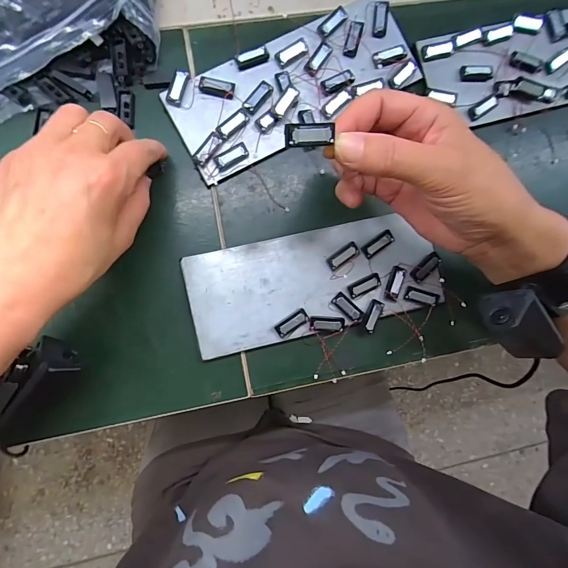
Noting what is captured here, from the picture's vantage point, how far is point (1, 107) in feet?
0.92

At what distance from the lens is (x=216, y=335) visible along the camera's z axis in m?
0.29

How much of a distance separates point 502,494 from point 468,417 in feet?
0.76

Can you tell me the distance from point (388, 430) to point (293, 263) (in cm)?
30.7

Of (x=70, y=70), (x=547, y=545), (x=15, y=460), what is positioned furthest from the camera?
(x=15, y=460)

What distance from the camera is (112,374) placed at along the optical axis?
0.28 meters

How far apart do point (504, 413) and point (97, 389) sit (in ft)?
3.93

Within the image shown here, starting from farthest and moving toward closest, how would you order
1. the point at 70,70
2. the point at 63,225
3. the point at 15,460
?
the point at 15,460 > the point at 70,70 > the point at 63,225

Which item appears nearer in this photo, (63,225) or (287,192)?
(63,225)

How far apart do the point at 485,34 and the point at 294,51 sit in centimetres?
16.5

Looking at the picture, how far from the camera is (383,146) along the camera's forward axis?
0.20 meters

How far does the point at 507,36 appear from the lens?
0.32 meters

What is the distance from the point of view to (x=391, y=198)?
0.872ft

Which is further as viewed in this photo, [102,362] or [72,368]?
[102,362]

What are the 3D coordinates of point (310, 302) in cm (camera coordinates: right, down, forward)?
(2.1, 1.5, 29.8)

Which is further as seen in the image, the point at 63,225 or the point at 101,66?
the point at 101,66

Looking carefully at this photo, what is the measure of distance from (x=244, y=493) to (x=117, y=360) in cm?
15.5

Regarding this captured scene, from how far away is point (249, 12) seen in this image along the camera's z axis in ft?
0.99

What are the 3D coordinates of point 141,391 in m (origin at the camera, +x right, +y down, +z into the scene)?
(-0.109, 0.081, 0.282)

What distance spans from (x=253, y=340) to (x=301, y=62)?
225mm

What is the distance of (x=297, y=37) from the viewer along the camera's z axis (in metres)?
0.30

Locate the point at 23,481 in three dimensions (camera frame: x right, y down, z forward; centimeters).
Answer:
(-66.1, 50.1, 94.0)

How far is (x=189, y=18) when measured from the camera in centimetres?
29.8
